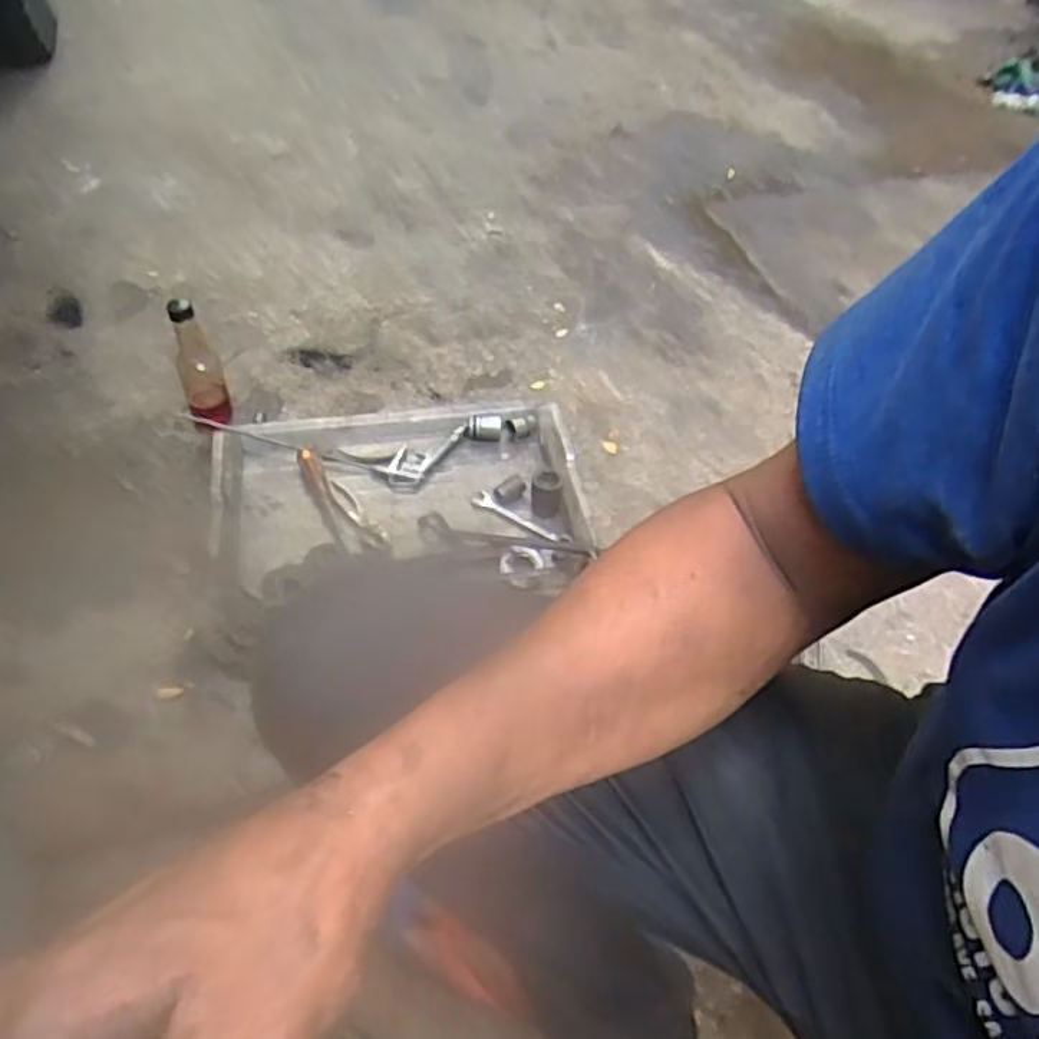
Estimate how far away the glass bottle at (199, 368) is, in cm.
108.4
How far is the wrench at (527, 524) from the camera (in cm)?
104.6
